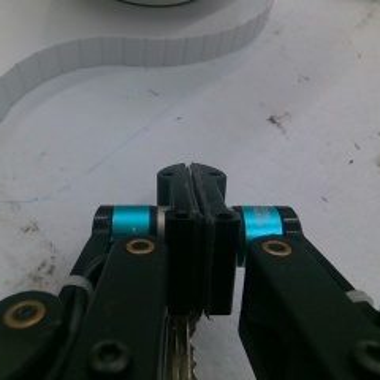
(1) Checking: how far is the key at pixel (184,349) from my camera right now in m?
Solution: About 0.083 metres.
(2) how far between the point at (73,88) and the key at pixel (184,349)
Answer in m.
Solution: About 0.120 metres.
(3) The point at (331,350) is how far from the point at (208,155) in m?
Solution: About 0.099 metres.
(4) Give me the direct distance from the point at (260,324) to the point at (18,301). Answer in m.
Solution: About 0.047 metres.
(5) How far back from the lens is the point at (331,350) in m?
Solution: About 0.050 metres.
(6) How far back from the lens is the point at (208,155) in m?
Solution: About 0.141 metres.
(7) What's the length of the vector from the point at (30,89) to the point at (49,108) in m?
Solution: About 0.014 metres.
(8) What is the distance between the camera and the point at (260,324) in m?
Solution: About 0.072 metres.
